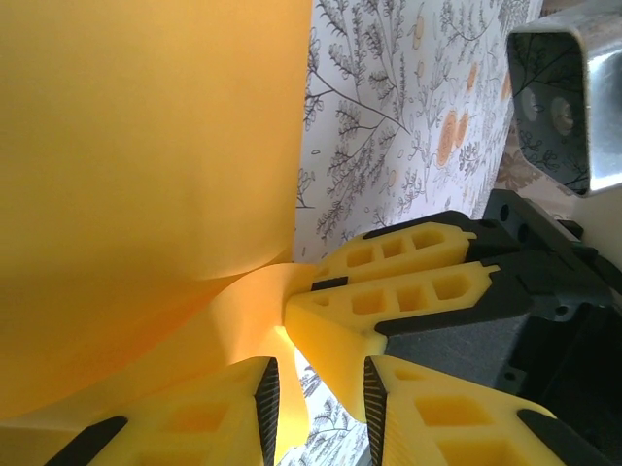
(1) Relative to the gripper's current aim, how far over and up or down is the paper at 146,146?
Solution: Move 35 mm left and 55 mm up.
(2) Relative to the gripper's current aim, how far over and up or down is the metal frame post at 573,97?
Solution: Move 59 mm right and 62 mm up.
